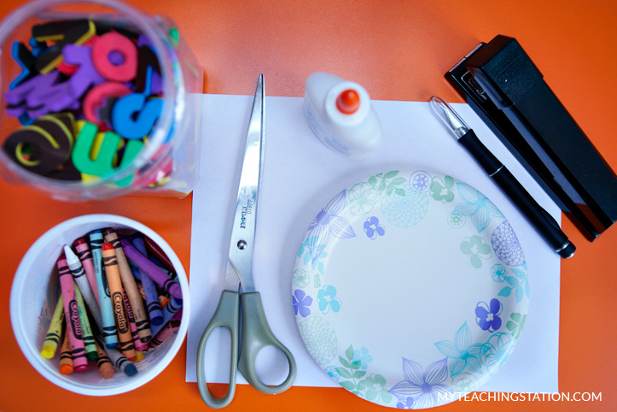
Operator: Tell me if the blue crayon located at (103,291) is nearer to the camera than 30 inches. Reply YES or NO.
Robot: YES
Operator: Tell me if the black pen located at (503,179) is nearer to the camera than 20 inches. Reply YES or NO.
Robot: YES
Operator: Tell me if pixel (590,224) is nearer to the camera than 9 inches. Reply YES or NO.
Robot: NO
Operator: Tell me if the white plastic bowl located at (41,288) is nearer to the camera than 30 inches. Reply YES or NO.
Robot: YES
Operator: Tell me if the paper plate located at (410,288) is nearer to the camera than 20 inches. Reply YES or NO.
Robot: YES
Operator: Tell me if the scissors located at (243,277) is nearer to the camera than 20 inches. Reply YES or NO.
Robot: YES
